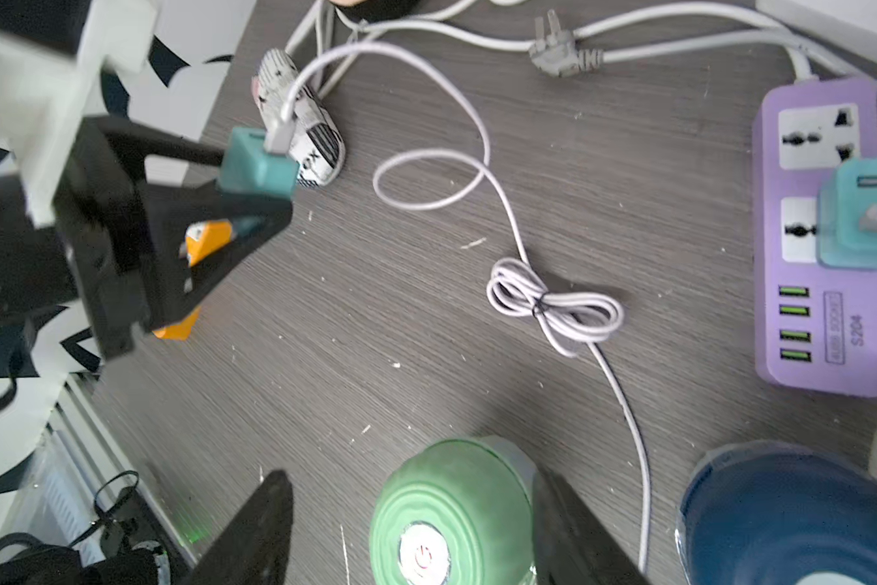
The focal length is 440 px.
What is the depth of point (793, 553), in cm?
15.4
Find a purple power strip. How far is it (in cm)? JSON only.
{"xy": [818, 320], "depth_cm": 22.4}
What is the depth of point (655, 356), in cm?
28.3
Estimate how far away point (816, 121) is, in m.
0.242
